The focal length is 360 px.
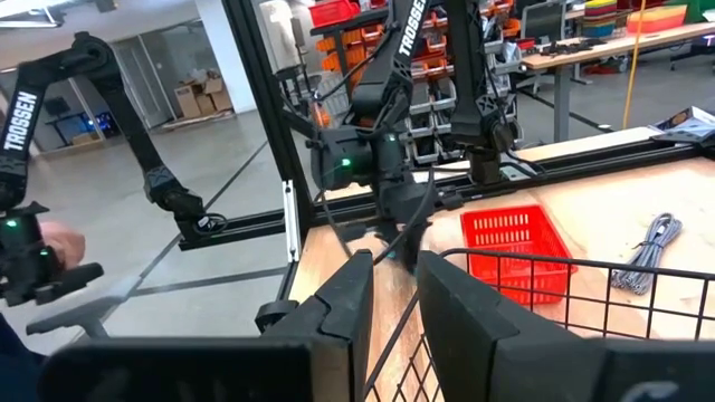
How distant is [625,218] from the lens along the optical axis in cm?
53.1

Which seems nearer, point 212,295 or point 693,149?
point 693,149

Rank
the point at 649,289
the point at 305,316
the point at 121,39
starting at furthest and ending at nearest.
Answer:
the point at 121,39
the point at 649,289
the point at 305,316

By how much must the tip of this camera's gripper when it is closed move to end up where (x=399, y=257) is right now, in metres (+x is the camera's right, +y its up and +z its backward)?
(0.049, -0.060, -0.411)

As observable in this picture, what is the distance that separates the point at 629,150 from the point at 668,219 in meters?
0.251

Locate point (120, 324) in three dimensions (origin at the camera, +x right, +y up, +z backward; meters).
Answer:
(-1.272, -0.649, -1.912)

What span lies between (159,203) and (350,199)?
14.51 inches

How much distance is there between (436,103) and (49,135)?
5.439m

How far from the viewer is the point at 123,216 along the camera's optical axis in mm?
3350

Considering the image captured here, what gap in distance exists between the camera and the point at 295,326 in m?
0.062

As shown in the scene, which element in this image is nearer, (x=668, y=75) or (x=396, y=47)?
(x=396, y=47)

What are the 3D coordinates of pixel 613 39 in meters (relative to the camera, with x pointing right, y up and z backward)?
(1.540, 0.984, -2.152)

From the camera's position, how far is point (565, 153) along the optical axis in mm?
753

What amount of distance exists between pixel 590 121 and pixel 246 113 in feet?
14.649

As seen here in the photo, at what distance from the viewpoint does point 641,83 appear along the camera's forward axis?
3611 mm

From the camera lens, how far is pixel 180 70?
500.2 centimetres

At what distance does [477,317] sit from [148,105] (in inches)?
237.15

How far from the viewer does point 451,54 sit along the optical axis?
58.8 cm

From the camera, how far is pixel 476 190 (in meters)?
0.676

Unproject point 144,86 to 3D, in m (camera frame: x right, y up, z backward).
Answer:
(-2.982, 1.627, -5.005)

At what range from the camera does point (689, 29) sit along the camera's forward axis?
1.951 m

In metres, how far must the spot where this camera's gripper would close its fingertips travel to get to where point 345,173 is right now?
0.355

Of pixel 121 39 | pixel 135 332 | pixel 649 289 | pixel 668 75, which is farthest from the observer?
pixel 121 39

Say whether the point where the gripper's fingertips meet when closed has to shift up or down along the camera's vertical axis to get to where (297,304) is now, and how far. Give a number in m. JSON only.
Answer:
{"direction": "down", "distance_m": 0.126}

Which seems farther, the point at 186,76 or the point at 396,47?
the point at 186,76

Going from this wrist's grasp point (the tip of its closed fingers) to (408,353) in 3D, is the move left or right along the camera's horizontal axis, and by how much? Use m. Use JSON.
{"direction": "right", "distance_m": 0.046}

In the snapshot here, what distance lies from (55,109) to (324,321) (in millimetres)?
6358
